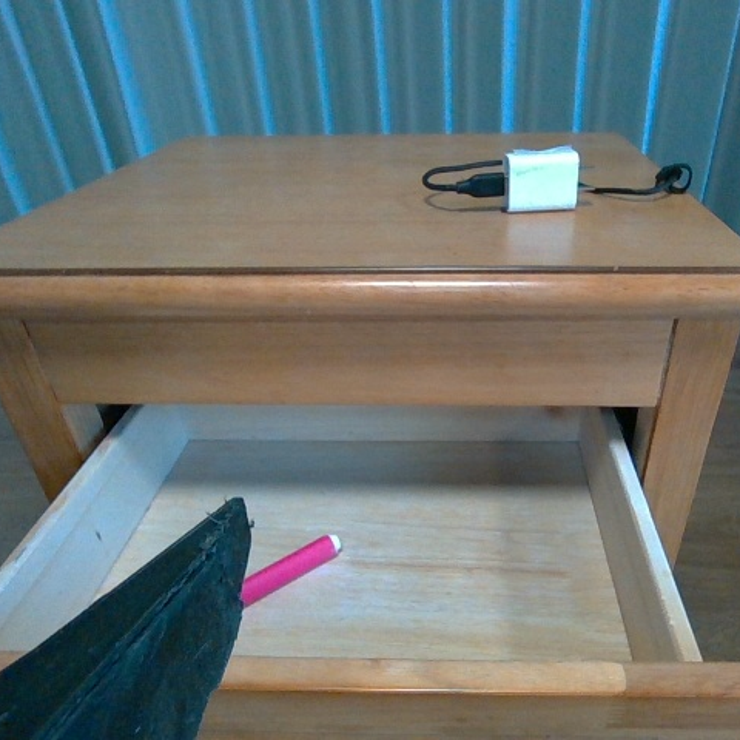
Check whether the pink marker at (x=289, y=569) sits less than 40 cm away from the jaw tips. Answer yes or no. yes
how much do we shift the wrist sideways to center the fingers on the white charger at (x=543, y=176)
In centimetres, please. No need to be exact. right: 6 cm
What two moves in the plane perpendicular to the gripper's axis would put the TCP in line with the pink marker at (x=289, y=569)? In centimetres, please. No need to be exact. left: 11 cm, then down: 24 cm
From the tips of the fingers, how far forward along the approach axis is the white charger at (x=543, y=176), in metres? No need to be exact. 0.33 m
